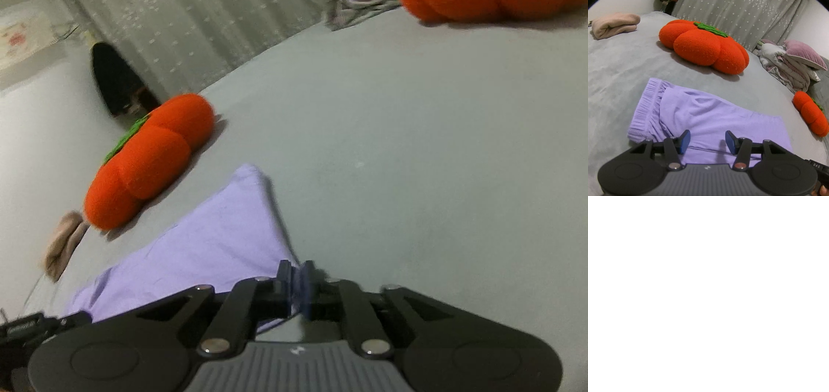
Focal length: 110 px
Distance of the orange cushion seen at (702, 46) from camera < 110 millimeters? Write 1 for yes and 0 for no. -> 0
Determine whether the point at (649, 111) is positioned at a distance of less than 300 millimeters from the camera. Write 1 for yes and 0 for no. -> 1
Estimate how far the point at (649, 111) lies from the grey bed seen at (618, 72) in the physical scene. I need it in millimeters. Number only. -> 140
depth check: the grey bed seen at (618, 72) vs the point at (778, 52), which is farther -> point at (778, 52)
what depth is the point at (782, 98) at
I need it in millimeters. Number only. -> 528
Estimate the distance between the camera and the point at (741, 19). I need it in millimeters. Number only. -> 1574
